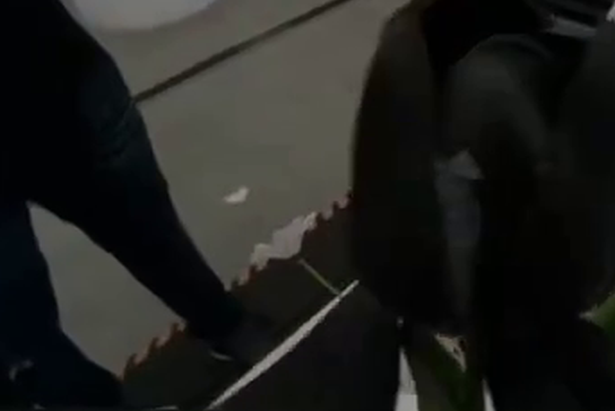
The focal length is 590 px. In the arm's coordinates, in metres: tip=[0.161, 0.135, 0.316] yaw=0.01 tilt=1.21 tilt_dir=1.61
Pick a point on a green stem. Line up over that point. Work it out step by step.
Green stem: at (440, 401)
Where the gripper would land: (444, 289)
Offset right in the image ~ -0.002 m
Offset up in the image ~ -0.018 m
Image right, in the arm's axes = (cos(yaw), sin(yaw)) = (cos(0.01), sin(0.01)) = (1.000, 0.010)
Image up, in the arm's axes = (-sin(yaw), cos(yaw)) = (-0.010, 1.000)
Move = offset right * image right + offset up * image up = -0.002 * (1.000, 0.010) + (-0.018) * (-0.010, 1.000) = (-0.002, -0.018) m
Target = tip + move = (0.161, 0.135) + (-0.002, -0.018) = (0.159, 0.117) m
Length of the move = sqrt((-0.002)**2 + (-0.018)**2) = 0.018 m
Already lined up (within 0.02 m)? 0.018 < 0.02, so yes
